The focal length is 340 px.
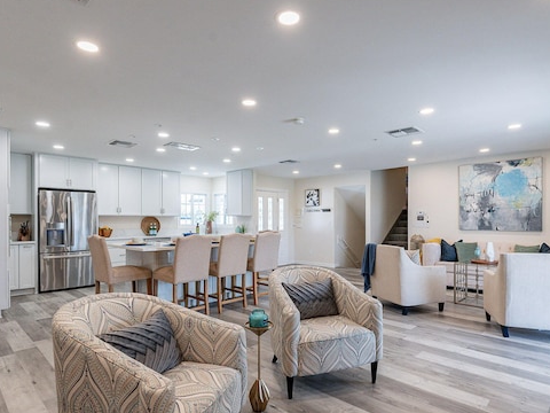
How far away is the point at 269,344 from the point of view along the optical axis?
133 inches

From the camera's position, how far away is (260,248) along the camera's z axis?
17.0 feet

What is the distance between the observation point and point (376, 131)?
4687 millimetres

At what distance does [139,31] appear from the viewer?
2.26 metres

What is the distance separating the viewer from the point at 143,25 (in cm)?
220

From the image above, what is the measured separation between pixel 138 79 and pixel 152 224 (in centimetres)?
548

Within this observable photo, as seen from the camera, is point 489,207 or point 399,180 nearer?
point 489,207

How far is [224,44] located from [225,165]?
5.17 meters

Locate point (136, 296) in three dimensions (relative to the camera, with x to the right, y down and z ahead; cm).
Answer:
(-86, 56, 211)

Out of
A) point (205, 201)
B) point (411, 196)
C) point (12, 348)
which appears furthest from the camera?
point (205, 201)

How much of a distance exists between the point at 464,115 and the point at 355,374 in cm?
309

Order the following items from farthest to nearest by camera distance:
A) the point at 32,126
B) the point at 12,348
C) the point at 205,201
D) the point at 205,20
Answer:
the point at 205,201 → the point at 32,126 → the point at 12,348 → the point at 205,20

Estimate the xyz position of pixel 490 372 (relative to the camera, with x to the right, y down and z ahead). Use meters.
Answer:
(1.77, 1.36, 2.78)

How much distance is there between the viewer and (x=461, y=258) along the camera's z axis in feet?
20.0

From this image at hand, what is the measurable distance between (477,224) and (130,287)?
21.7ft

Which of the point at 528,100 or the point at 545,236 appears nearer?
the point at 528,100

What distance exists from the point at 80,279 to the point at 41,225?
1.17 meters

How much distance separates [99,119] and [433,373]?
438 centimetres

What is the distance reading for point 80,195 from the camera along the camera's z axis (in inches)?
250

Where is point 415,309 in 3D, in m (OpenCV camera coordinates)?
(1.98, 1.45, 4.80)

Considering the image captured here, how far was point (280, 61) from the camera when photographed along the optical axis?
2.67 m

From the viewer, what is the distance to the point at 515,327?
3839 mm

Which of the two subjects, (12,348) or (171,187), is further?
(171,187)
